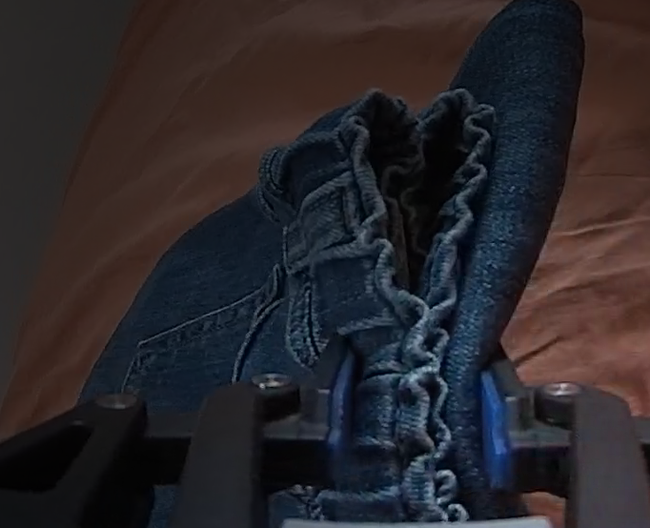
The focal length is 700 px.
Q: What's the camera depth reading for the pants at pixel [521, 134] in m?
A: 0.131 m.
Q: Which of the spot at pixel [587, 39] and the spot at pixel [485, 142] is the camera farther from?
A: The spot at pixel [587, 39].
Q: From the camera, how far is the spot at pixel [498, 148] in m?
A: 0.134 m.
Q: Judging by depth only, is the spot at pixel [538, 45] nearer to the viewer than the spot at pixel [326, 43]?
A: Yes.
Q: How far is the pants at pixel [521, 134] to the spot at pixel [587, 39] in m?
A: 0.171 m.
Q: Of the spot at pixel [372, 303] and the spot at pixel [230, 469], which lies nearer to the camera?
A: The spot at pixel [230, 469].
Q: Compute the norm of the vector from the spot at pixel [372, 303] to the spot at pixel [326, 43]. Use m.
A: 0.346 m.
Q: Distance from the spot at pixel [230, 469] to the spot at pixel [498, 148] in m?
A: 0.086 m.
